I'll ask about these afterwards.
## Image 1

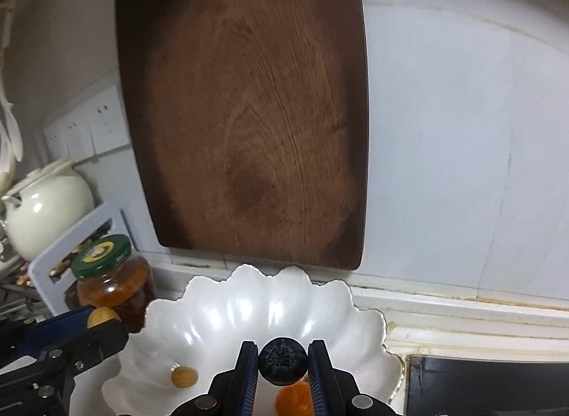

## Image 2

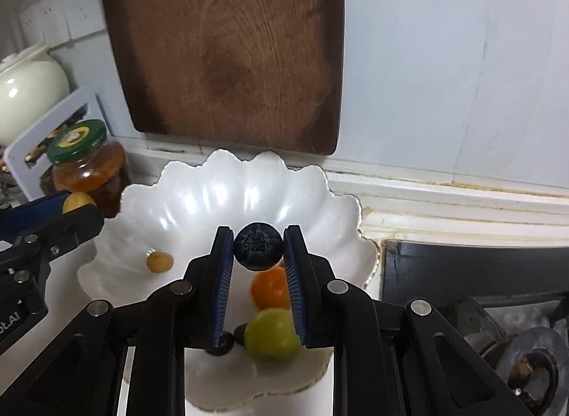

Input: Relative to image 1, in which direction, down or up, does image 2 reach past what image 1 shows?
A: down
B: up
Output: A
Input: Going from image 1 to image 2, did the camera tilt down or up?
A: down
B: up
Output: A
